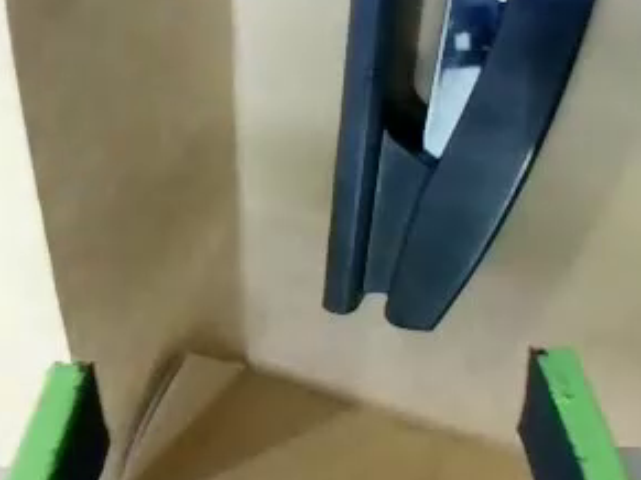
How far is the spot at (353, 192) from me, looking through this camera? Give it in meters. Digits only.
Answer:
0.200
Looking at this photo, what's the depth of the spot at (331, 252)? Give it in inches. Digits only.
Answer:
8.4
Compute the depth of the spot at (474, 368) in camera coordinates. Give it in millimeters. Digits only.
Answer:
251
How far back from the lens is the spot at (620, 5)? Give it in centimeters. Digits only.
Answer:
17.7
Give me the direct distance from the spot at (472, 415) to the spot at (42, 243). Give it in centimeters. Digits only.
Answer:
15.2
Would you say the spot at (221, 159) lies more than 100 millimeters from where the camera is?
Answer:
Yes.
